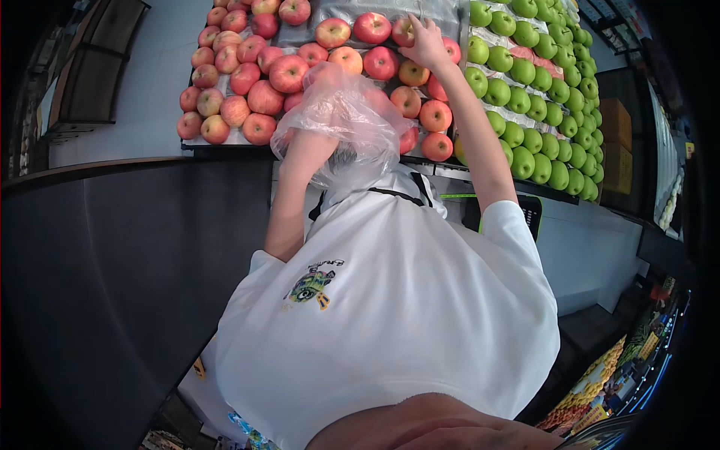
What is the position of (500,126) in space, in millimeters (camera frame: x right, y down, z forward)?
(385, -216, 463)

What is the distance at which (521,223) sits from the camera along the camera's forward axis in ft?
0.909

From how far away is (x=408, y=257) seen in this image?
28.9 cm

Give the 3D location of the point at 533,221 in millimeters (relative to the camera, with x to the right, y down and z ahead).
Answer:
(1201, 66, 1142)

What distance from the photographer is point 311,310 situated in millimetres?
225

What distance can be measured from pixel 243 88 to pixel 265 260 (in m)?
0.407

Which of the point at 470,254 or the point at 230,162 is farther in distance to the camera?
the point at 230,162

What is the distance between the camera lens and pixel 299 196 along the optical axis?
364mm

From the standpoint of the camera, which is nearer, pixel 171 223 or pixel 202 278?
pixel 171 223

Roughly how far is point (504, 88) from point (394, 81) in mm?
289

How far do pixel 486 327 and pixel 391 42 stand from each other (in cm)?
59.2

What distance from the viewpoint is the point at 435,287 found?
0.237 m

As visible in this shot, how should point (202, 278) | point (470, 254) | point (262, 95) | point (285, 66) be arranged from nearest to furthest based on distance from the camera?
point (470, 254) < point (285, 66) < point (262, 95) < point (202, 278)

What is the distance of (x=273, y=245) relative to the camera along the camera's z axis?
1.311ft

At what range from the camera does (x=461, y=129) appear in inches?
14.07

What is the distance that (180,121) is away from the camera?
18.35 inches

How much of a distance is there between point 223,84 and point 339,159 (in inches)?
17.00

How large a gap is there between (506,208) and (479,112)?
0.561 ft

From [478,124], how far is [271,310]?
1.356ft

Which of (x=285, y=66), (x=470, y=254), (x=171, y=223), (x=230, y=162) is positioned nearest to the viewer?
(x=470, y=254)

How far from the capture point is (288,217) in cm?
37.4

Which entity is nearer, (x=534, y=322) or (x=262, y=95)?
(x=534, y=322)

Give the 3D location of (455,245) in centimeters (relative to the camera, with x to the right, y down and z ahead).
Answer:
(15.2, 4.8, 30.0)
